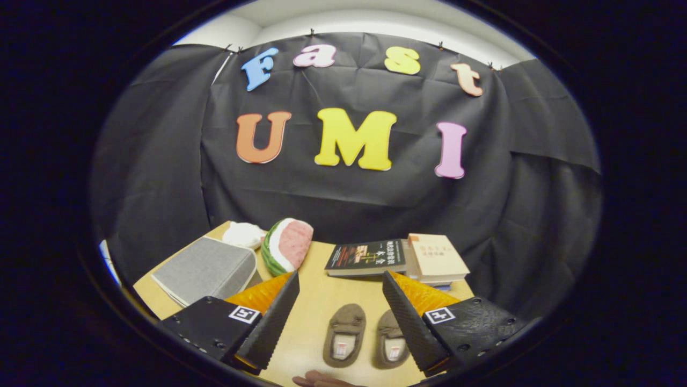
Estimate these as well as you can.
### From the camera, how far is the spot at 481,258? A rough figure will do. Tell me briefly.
Roughly 77 centimetres.

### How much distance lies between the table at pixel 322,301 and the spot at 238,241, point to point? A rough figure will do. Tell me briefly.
~38 centimetres

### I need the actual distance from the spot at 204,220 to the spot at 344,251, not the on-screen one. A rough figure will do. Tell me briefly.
Best guess: 96 centimetres.

